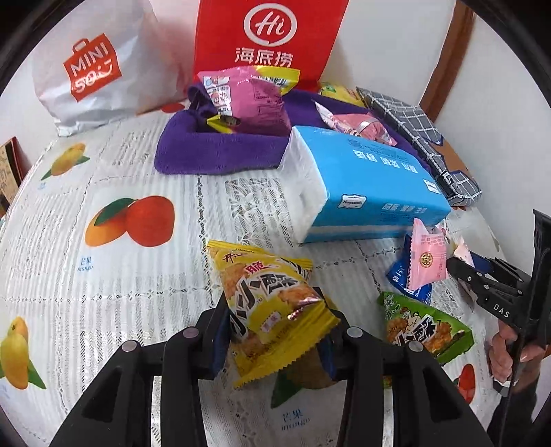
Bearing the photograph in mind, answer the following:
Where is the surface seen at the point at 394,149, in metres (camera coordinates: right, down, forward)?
(0.127, -0.093, 0.177)

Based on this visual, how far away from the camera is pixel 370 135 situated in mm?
259

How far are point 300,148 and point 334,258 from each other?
0.088m

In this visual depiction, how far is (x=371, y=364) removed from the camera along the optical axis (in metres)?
0.057

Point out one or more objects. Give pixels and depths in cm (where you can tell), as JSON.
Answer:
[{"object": "red paper bag", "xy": [265, 37]}, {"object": "yellow snack packet", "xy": [271, 309], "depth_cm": 8.1}, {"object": "bench", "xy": [103, 303], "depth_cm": 10.2}, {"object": "small pink candy packet", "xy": [427, 254], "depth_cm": 12.8}, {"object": "purple towel", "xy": [214, 151], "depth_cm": 16.9}, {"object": "blue tissue pack", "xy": [362, 185], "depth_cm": 12.6}]

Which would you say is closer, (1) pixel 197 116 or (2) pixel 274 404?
(2) pixel 274 404

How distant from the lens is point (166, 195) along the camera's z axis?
0.162m

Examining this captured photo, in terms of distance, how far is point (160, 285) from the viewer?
0.395 feet

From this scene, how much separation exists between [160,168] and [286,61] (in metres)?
0.281

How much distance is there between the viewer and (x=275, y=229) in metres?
0.164

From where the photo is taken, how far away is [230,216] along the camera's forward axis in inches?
6.42

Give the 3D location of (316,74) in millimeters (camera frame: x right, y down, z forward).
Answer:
(81, -295, 289)

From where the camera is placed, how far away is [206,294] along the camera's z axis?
124 millimetres

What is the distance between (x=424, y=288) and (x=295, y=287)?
5.19 inches

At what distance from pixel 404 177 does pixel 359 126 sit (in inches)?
6.50

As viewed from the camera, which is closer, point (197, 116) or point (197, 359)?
point (197, 359)

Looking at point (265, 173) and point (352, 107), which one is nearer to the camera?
point (265, 173)

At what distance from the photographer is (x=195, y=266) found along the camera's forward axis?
13.4 centimetres
